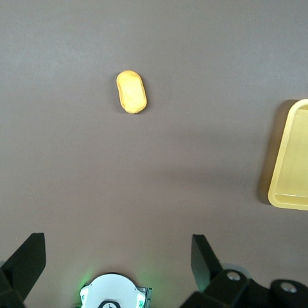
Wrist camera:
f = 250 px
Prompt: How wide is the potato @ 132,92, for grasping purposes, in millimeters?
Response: 60 mm

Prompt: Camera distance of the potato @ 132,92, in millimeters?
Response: 524 mm

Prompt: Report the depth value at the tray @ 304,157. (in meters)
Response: 0.585 m

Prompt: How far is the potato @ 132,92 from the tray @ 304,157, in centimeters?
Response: 43.6 cm

